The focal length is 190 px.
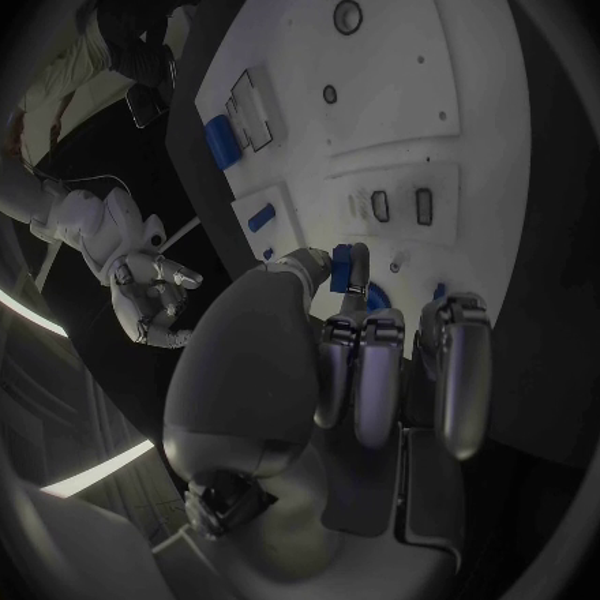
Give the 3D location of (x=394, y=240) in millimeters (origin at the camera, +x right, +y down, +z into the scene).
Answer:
(86, -43, 152)

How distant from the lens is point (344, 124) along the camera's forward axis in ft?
0.378

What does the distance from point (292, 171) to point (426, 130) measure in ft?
0.469

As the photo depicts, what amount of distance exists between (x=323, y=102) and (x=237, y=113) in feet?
0.371

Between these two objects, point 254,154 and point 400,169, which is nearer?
point 400,169

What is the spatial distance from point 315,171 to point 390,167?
0.079 meters

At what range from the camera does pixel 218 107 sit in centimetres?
19.2

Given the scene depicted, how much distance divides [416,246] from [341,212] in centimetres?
7.5

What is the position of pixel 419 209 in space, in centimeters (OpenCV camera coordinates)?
(8.9, -5.4, 11.4)

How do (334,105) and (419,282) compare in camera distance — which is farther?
(419,282)

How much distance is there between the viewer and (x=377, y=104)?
0.091 metres

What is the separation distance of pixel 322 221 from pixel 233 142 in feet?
0.495

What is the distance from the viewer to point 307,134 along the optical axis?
14.9cm

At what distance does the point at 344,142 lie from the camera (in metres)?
0.125

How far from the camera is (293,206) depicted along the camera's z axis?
0.718 ft

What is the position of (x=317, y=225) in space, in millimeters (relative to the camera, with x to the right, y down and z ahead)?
(20, -70, 212)

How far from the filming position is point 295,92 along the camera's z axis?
0.413 feet

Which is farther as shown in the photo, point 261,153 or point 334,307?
point 334,307

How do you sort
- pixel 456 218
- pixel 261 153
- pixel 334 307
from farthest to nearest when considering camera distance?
pixel 334 307
pixel 261 153
pixel 456 218

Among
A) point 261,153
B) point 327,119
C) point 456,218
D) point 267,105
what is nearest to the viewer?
point 456,218

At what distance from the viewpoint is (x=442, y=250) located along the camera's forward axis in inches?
4.88

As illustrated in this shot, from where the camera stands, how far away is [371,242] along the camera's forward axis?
0.169m

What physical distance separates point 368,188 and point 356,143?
0.103ft
